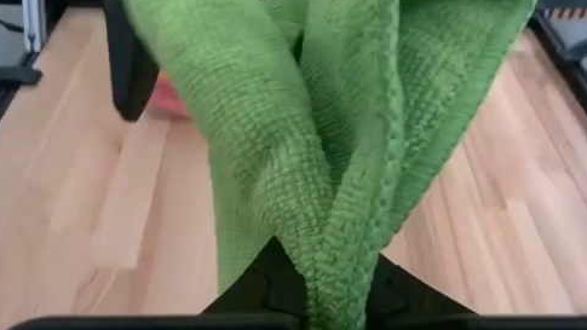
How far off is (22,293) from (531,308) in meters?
0.444

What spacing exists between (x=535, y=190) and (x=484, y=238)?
9.6 cm

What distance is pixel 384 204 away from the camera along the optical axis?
7.6 cm

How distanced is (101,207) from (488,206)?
1.294 feet

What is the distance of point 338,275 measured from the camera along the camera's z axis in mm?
74

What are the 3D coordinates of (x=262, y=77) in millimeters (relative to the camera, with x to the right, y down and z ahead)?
(-8, -23, 104)

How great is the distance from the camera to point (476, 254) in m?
0.382

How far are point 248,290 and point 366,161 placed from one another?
0.035 m

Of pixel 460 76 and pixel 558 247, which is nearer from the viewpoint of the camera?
pixel 460 76

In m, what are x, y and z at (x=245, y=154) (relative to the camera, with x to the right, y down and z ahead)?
(-0.012, -0.003, 0.100)

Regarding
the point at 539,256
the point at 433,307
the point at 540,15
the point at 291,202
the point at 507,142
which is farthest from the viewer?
the point at 540,15

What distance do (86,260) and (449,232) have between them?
1.130 feet

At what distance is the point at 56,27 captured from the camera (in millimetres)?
551

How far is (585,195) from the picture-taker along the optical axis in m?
0.435

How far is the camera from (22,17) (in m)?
0.513

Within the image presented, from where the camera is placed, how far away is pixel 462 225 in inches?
15.76

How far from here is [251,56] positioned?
107 mm

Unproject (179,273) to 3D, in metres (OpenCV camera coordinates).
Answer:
(-0.102, 0.097, 0.348)

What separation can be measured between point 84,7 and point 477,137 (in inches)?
23.07

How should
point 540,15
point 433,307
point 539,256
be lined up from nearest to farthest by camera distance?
point 433,307 → point 539,256 → point 540,15

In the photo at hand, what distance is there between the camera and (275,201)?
3.57 inches

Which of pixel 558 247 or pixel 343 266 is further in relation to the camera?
pixel 558 247

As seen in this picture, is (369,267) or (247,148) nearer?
(369,267)
